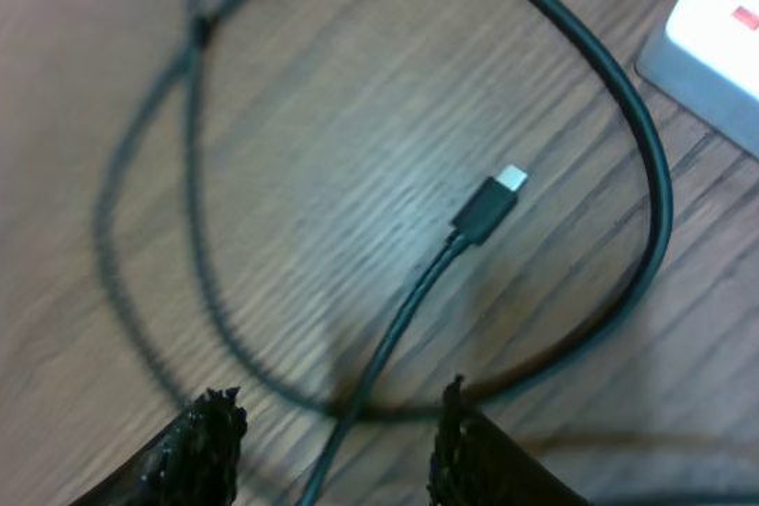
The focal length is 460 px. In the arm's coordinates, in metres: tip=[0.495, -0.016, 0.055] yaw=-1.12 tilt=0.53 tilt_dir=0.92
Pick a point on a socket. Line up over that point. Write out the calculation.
Socket: pixel (741, 49)
Going straight down, the gripper lands at: (390, 359)
Gap right in the picture ≈ 0.090 m
Gap up in the picture ≈ 0.085 m
Picture right, in the arm's axes = (cos(yaw), sin(yaw)) = (cos(-1.12), sin(-1.12)) = (0.436, -0.900)
Picture up, in the arm's axes = (-sin(yaw), cos(yaw)) = (0.900, 0.436)
Move = gap right × picture right + gap up × picture up = 0.090 × (0.436, -0.900) + 0.085 × (0.900, 0.436) = (0.116, -0.044) m
New position = tip + move = (0.495, -0.016) + (0.116, -0.044) = (0.611, -0.060) m
Length of the move = √(0.116² + (-0.044)²) = 0.124 m
Already lined up (within 0.02 m)? 0.124 ≥ 0.02, so no
